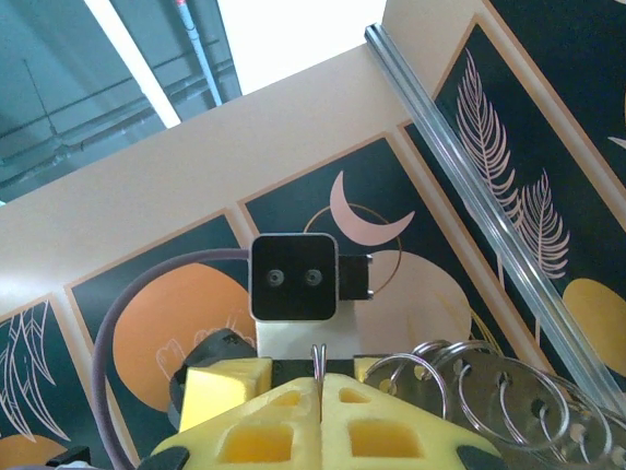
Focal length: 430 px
Need the camera-distance difference: point (482, 238) minus point (506, 80). (in inches) Round it. Answer in JSON.
Answer:
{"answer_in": 7}
From where this photo was taken, how far away is point (562, 222), in inches? Round it. Answer in JSON.
Answer:
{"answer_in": 26}
Give me the depth of point (462, 207). (in inches) Round it. Answer in JSON.
Answer:
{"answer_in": 33}
How much distance separates the camera from point (404, 49), in inches? Round it. Answer in JSON.
Answer:
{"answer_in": 33}
